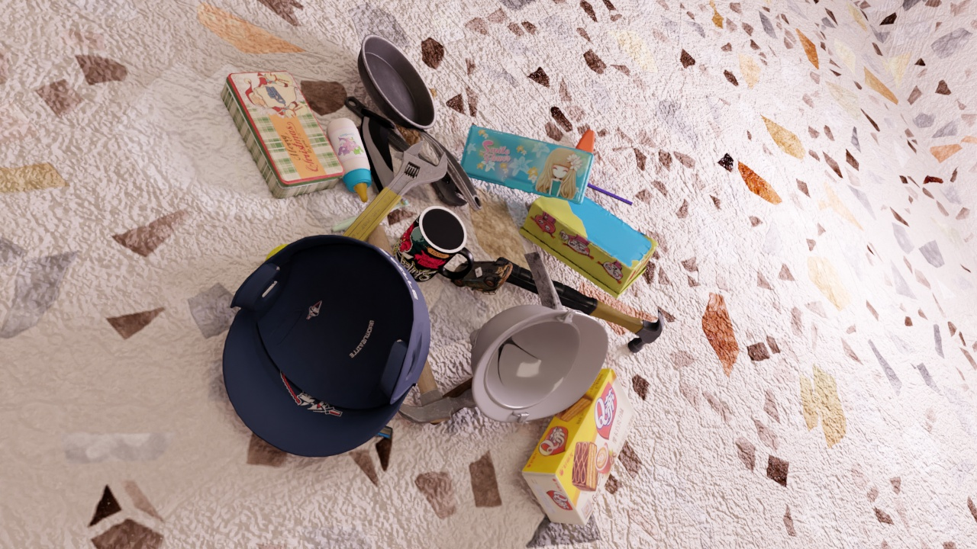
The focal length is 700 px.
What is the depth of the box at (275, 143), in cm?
107.6
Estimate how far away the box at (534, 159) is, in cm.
127.6
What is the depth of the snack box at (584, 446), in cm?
107.4
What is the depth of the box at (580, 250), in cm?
126.4
